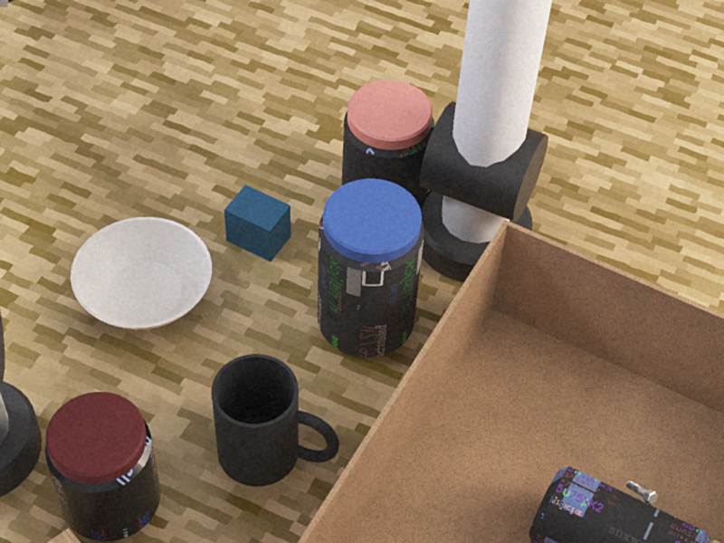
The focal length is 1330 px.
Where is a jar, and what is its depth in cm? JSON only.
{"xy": [102, 466], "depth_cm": 96.2}
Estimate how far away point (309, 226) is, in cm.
124.1
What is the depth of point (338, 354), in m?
1.155
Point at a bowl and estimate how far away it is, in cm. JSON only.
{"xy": [141, 272], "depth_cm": 119.7}
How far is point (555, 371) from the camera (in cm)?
114.8
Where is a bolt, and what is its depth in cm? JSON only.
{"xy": [646, 494], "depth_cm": 101.6}
